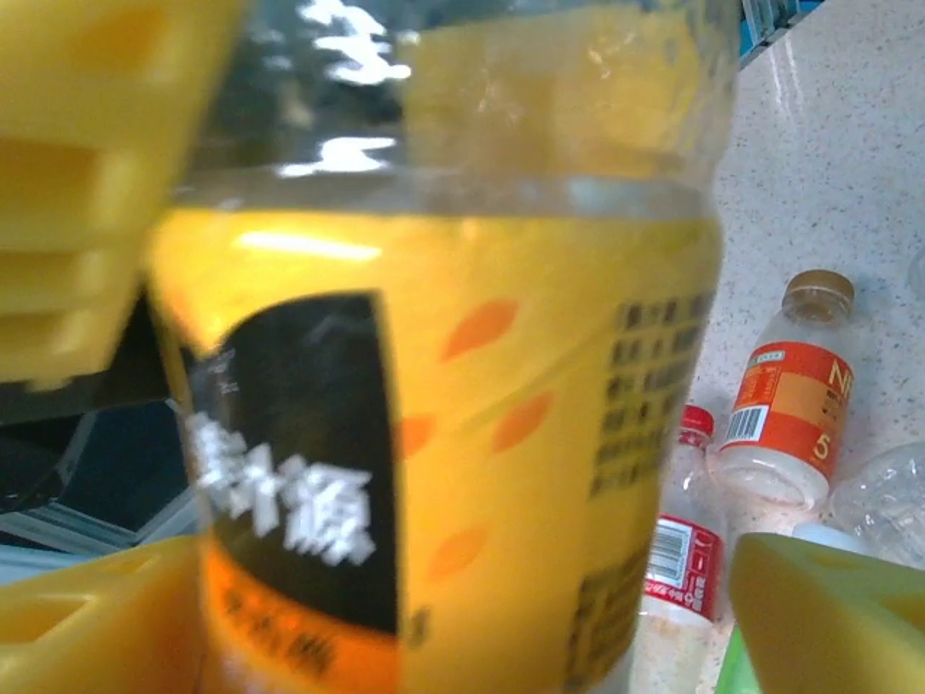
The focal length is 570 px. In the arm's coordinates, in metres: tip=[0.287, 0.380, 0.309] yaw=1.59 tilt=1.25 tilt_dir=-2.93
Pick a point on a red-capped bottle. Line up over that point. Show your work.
Red-capped bottle: pixel (682, 550)
Where the gripper would land: (473, 563)
Gap right in the image ≈ -0.006 m (measured in the arm's xy plane; from this camera angle, the point appears right of the landing spot)
Gap up in the image ≈ 0.090 m
Image right, in the arm's axes = (cos(yaw), sin(yaw)) = (cos(1.59), sin(1.59)) = (-0.019, 1.000)
Image up, in the arm's axes = (-sin(yaw), cos(yaw)) = (-1.000, -0.019)
Move = gap right × image right + gap up × image up = -0.006 × (-0.019, 1.000) + 0.090 × (-1.000, -0.019) = (-0.090, -0.008) m
Goal = tip + move = (0.287, 0.380) + (-0.090, -0.008) = (0.197, 0.372) m
Length of the move = √((-0.090)² + (-0.008)²) = 0.090 m
Lined up before the move (within 0.02 m)? 0.090 ≥ 0.02, so no
